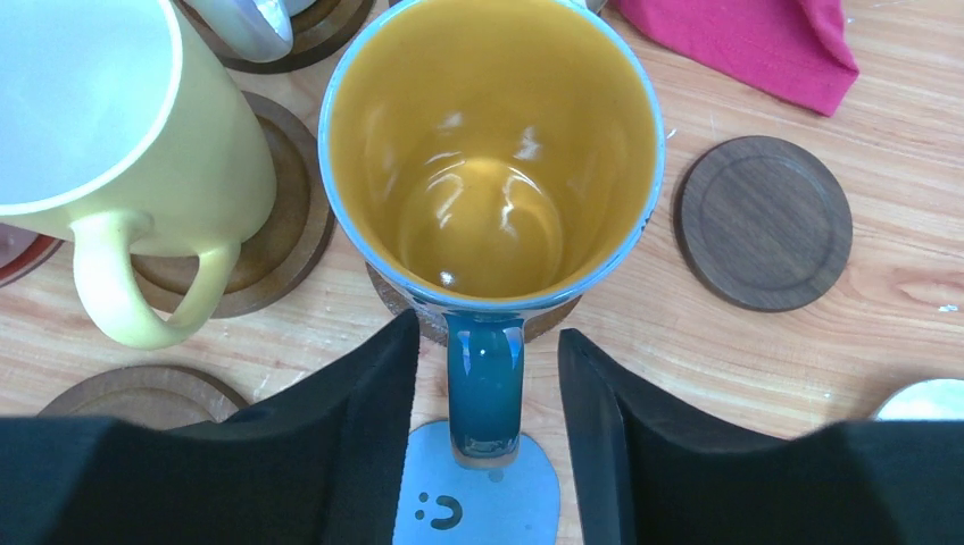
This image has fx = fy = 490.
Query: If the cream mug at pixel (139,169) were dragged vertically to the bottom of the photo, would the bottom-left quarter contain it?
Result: yes
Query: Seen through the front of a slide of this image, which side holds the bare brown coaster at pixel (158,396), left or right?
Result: left
